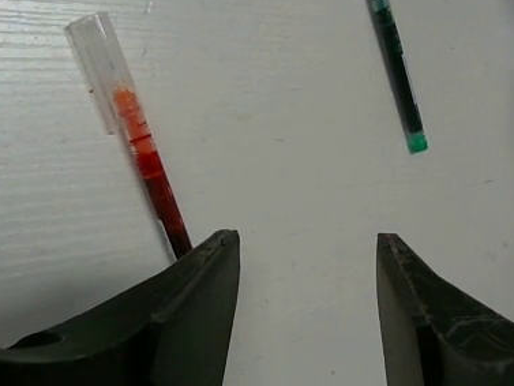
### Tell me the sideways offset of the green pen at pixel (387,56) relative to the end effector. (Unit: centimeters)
Something like 4cm right.

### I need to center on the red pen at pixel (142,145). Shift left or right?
Looks like left.

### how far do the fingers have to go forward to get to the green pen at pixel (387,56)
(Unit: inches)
Approx. 7in.

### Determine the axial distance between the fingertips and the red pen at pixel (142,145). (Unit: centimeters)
Approx. 6cm.

